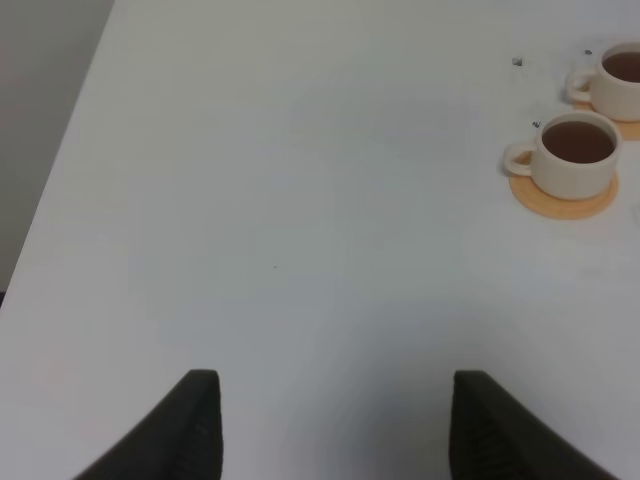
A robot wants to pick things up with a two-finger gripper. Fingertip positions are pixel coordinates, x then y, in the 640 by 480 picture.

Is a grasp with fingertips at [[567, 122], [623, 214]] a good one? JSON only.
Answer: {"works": true}

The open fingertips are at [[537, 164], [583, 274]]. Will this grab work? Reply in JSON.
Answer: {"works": false, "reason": "finger_hits_object"}

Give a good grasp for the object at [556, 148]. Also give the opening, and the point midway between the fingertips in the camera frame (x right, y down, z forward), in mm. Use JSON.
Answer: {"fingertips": [[503, 184], [627, 160]], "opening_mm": 81, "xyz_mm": [157, -46, 401]}

